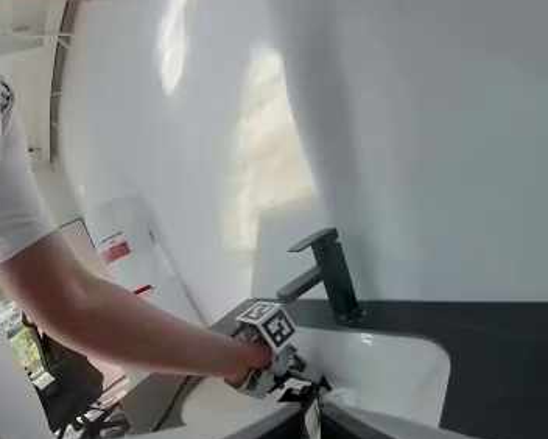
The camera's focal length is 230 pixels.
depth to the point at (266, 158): 54 cm
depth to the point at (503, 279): 27 cm
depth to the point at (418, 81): 31 cm
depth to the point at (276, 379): 36 cm
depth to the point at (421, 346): 28 cm
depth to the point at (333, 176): 45 cm
